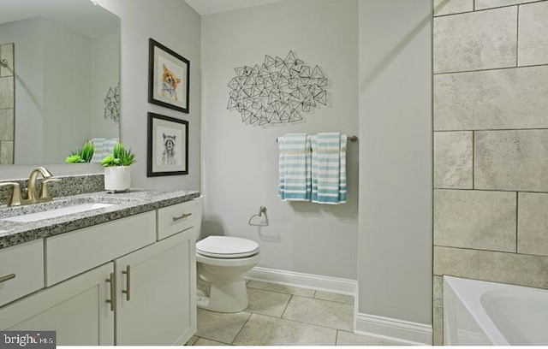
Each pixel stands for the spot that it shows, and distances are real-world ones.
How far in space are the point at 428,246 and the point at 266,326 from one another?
1.14 metres

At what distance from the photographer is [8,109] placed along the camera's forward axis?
1.26 meters

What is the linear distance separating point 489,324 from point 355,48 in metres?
1.96

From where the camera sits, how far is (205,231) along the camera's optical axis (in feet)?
8.89

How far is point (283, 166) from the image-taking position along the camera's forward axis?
226 cm

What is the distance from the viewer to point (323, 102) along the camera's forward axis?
7.53 ft

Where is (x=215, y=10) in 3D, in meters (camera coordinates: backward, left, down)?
(-2.59, 0.56, -1.55)

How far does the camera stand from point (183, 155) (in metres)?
2.44

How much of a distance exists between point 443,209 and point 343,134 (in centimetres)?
89

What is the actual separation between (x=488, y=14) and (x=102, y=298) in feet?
7.49

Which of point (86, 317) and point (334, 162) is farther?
point (334, 162)

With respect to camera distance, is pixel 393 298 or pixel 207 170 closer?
pixel 393 298

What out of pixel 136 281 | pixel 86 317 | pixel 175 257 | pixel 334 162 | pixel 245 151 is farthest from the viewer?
pixel 245 151

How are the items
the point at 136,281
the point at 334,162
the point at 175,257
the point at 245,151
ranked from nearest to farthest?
the point at 136,281
the point at 175,257
the point at 334,162
the point at 245,151

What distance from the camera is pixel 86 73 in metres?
1.61

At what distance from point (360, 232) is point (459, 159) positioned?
2.29 feet

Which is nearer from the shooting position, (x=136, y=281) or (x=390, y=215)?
(x=136, y=281)

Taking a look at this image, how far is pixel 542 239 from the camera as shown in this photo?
1408mm

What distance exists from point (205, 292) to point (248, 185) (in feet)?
3.19

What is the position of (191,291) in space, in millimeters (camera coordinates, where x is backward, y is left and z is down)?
(-1587, 479, 678)

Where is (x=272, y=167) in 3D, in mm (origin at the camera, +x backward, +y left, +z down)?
(-2471, 12, -66)

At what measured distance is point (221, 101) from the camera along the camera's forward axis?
2.62 m

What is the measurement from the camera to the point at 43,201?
4.21 ft
